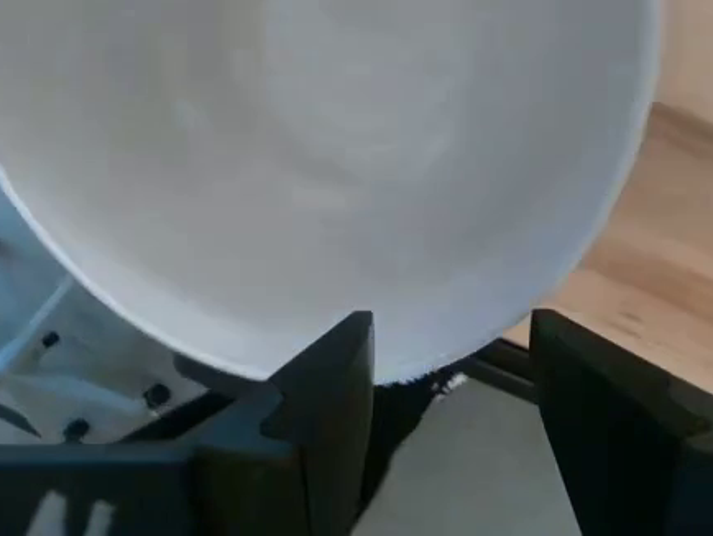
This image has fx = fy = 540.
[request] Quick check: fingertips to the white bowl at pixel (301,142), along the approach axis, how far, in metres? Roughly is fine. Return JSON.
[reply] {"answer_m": 0.09}
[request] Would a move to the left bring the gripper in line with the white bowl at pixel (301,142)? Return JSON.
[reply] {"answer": true}
